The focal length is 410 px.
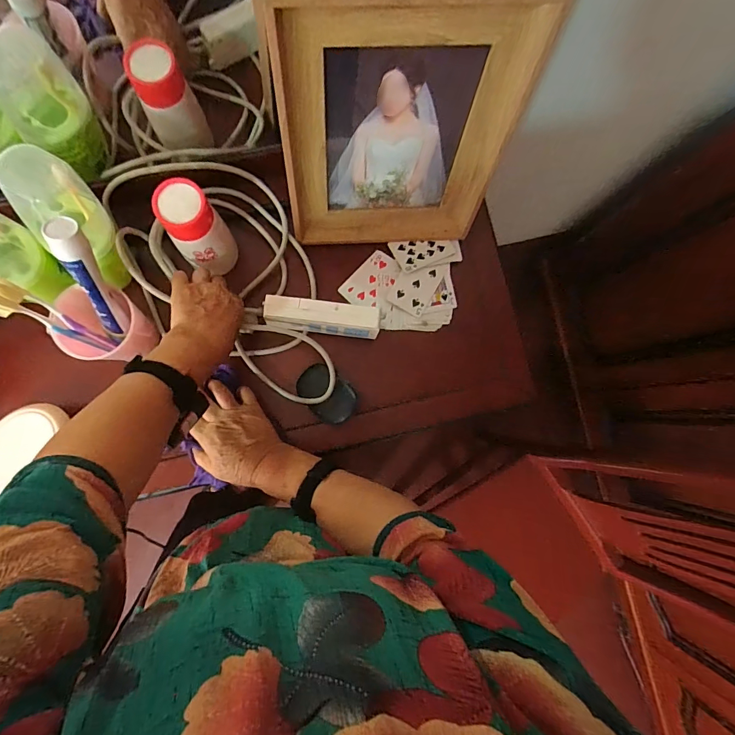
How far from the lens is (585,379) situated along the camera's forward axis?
4.045 feet

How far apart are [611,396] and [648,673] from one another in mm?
826

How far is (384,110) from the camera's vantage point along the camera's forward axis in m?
0.44

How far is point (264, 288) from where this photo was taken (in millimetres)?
590

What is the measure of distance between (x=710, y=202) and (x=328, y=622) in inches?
39.29

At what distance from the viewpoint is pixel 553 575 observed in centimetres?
134.7

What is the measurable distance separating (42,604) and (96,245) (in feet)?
1.29

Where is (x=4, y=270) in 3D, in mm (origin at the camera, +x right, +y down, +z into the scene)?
(-409, -109, 441)

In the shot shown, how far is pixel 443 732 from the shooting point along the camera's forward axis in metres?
0.20

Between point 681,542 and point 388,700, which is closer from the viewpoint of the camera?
point 388,700

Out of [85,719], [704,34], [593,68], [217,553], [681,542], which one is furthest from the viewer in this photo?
[593,68]

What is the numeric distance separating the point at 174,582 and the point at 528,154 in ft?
4.28

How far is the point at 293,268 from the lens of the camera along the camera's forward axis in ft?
1.93

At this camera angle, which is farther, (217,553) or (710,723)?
(710,723)

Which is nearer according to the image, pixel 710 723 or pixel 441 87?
pixel 441 87

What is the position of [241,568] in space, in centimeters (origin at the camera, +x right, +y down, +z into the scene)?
(-9.9, 15.6, 30.6)

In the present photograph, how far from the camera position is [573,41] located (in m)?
1.02

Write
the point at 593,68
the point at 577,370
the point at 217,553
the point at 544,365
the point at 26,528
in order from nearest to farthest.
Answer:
the point at 26,528, the point at 217,553, the point at 593,68, the point at 577,370, the point at 544,365

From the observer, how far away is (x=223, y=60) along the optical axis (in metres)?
0.59

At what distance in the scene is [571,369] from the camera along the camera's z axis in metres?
1.29

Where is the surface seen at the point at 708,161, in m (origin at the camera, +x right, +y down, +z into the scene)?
(0.646, -0.390, 0.838)

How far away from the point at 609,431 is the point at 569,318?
13.54 inches

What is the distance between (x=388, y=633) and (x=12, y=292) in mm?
480
